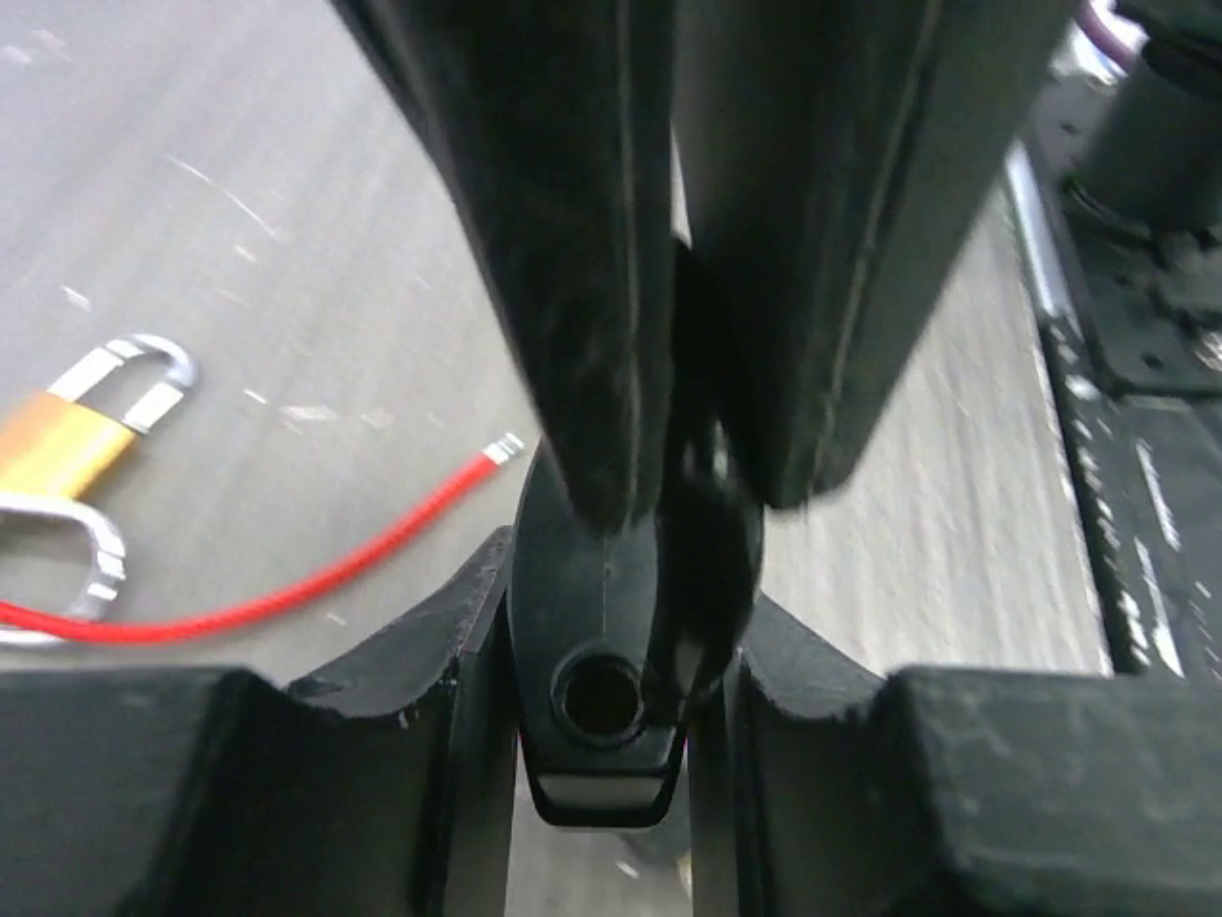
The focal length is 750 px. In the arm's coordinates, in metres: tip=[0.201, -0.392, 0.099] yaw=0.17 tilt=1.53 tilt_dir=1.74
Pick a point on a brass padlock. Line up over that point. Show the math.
Brass padlock: pixel (58, 444)
Going straight down, the gripper lands at: (627, 689)
Error right in the image ≈ -0.191 m
Error up in the image ≈ 0.080 m
Image right, in the arm's axes = (cos(yaw), sin(yaw)) = (cos(0.17), sin(0.17)) = (0.986, 0.169)
Image up, in the arm's axes = (-sin(yaw), cos(yaw)) = (-0.169, 0.986)
Move = error right * image right + error up * image up = -0.191 * (0.986, 0.169) + 0.080 * (-0.169, 0.986) = (-0.202, 0.047) m
New position = tip + move = (0.201, -0.392) + (-0.202, 0.047) = (-0.001, -0.345) m
Length of the move = sqrt((-0.202)^2 + 0.047^2) = 0.207 m
Lined up to begin with (within 0.02 m)? 0.207 >= 0.02, so no
